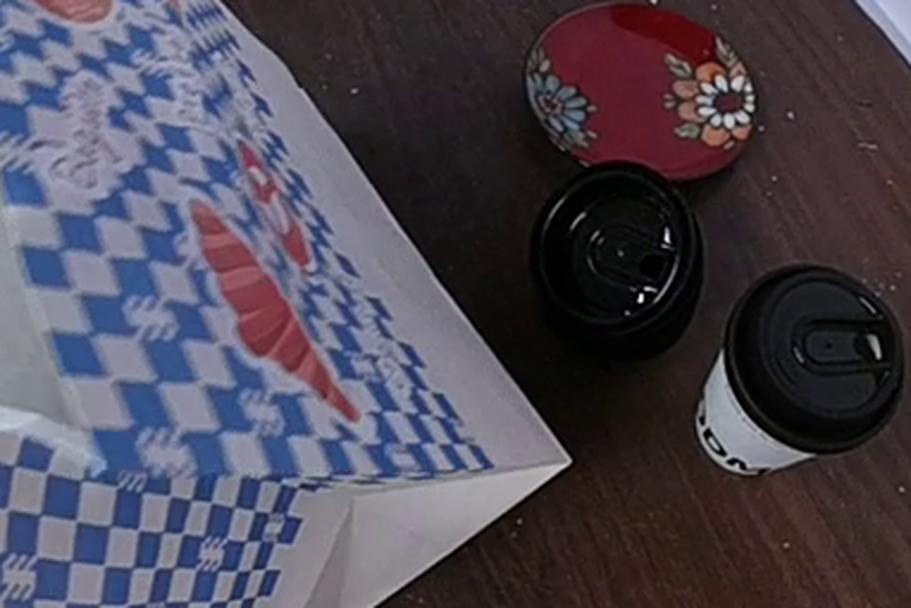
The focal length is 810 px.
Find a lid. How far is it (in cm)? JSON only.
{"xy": [812, 342], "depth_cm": 33.9}
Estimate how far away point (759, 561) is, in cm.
41.5
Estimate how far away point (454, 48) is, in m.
0.549
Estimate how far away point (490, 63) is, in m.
0.544
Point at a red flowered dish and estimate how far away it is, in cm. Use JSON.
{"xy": [630, 79], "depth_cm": 53.6}
